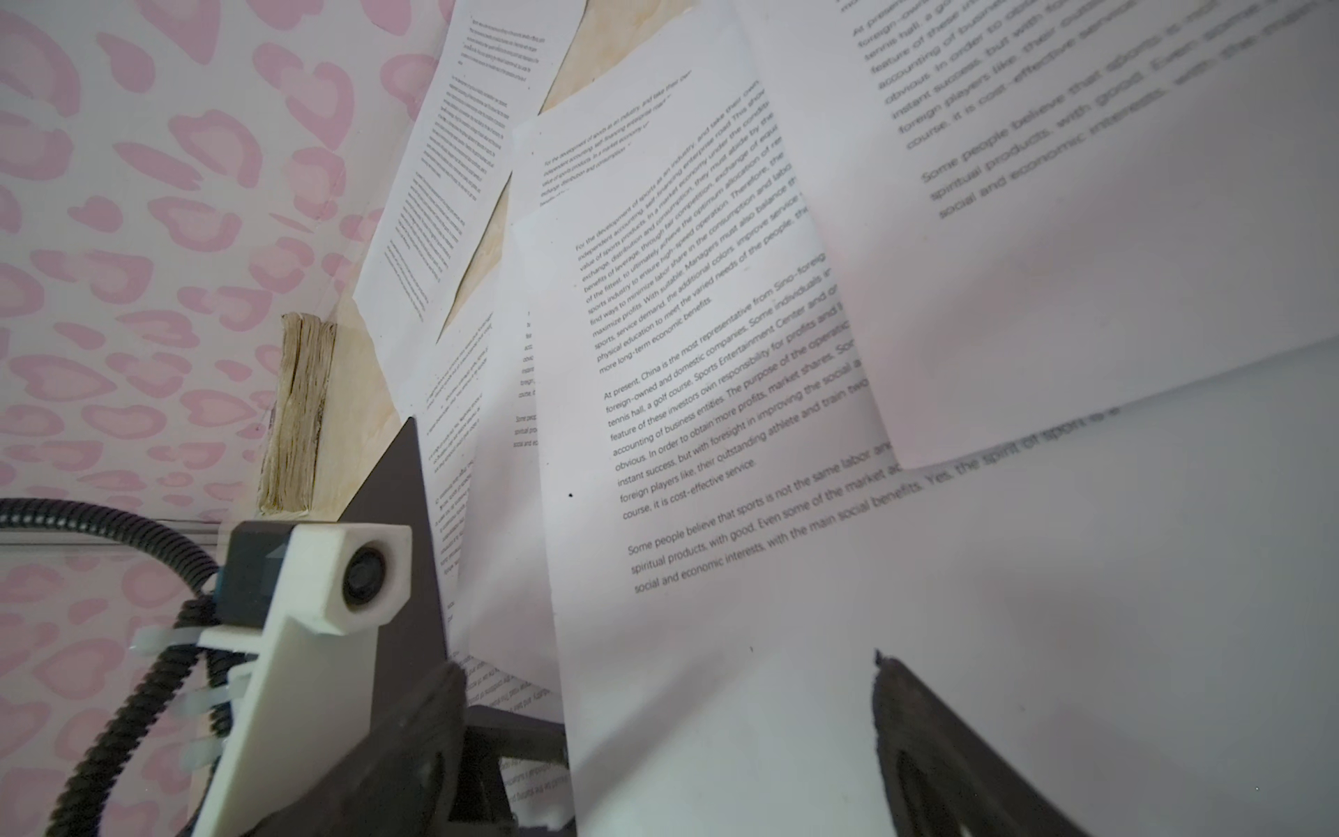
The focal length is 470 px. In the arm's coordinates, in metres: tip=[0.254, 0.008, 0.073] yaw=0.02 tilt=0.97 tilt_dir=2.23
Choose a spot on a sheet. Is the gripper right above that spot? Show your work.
Sheet: at (689, 689)
Where the gripper would land: (798, 642)
Gap right in the picture ≈ -0.041 m
Gap up in the picture ≈ -0.018 m
Picture right, in the arm's axes = (cos(yaw), sin(yaw)) = (cos(0.02), sin(0.02)) = (1.000, 0.020)
Picture up, in the arm's axes = (-sin(yaw), cos(yaw)) = (-0.020, 1.000)
Move = gap right × picture right + gap up × picture up = -0.041 × (1.000, 0.020) + (-0.018) × (-0.020, 1.000) = (-0.041, -0.019) m
Goal = tip + move = (0.254, 0.008) + (-0.041, -0.019) = (0.213, -0.011) m
Length of the move = √((-0.041)² + (-0.019)²) = 0.045 m
Lined up (within 0.02 m)? 0.045 ≥ 0.02, so no
